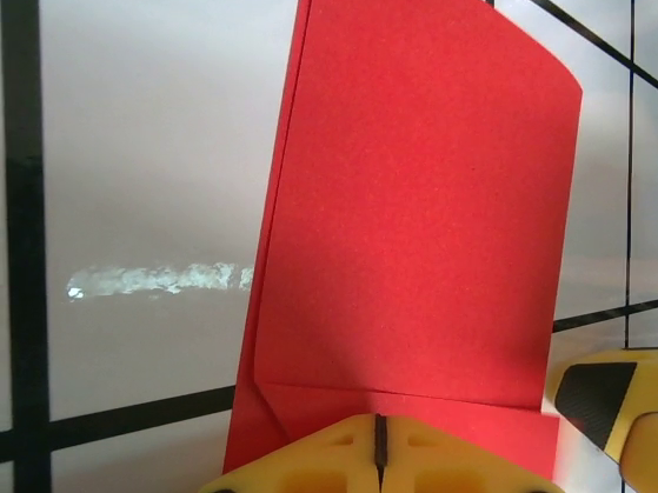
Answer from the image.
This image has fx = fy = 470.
1. In the gripper's camera frame: up or down to point at the red paper sheet at 406,273?
up
2. Project the fingertip-to-red paper sheet at 406,273 vector onto the approach axis: how long is it in mm?
21 mm
3. What lateral offset separates the red paper sheet at 406,273 from the gripper's fingertips in mm?
5 mm to the right
